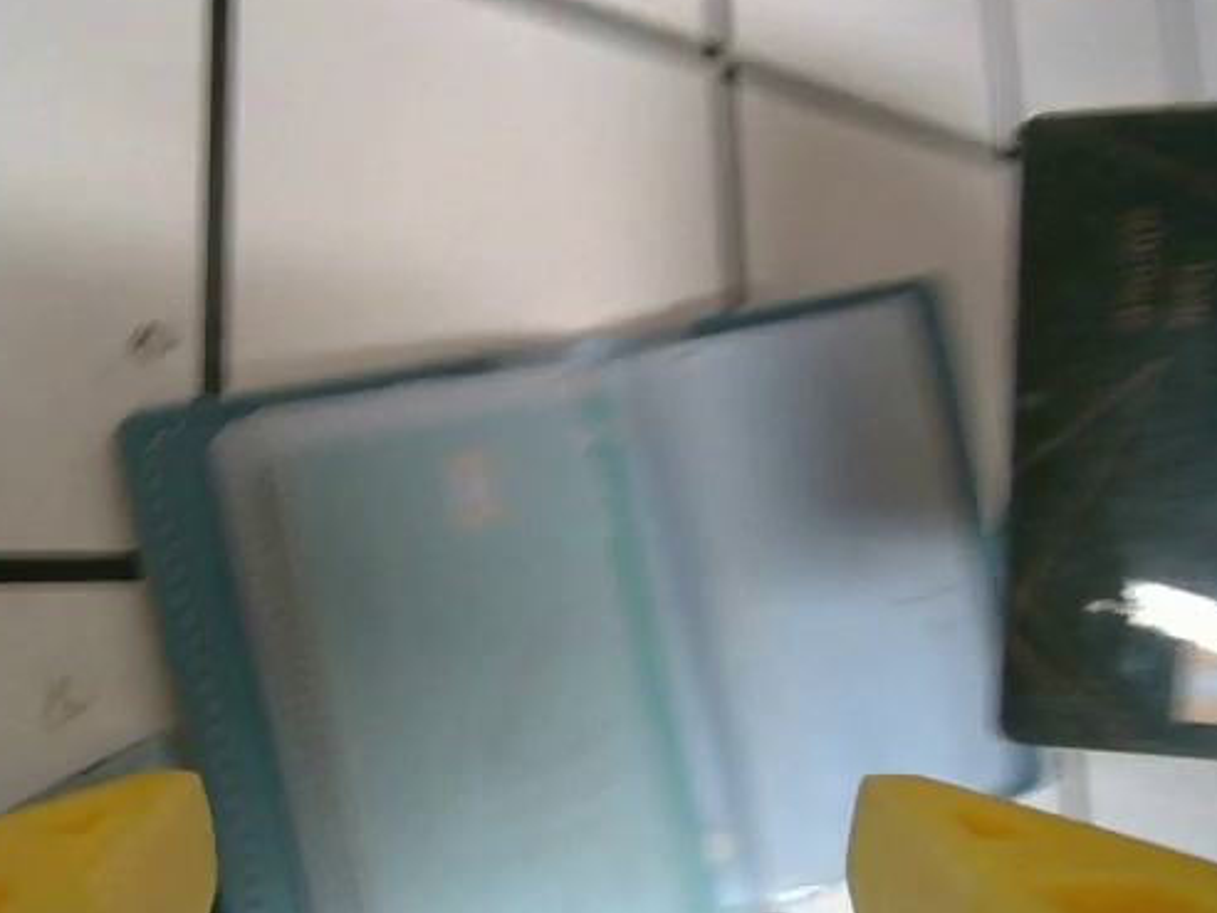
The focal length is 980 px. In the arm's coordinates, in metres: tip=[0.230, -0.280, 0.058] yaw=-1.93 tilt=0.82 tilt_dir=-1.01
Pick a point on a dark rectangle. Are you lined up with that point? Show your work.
Dark rectangle: at (1166, 434)
Where the gripper would land if lowered straight down: (360, 767)
Gap right in the image ≈ 0.085 m
Gap up in the image ≈ 0.043 m
Image right, in the arm's axes = (cos(yaw), sin(yaw)) = (cos(-1.93), sin(-1.93)) = (-0.352, -0.936)
Image up, in the arm's axes = (-sin(yaw), cos(yaw)) = (0.936, -0.352)
Move = gap right × image right + gap up × image up = 0.085 × (-0.352, -0.936) + 0.043 × (0.936, -0.352) = (0.010, -0.095) m
Target = tip + move = (0.230, -0.280) + (0.010, -0.095) = (0.240, -0.375) m
Length of the move = √(0.010² + (-0.095)²) = 0.096 m
Lined up (within 0.02 m)? 0.096 ≥ 0.02, so no
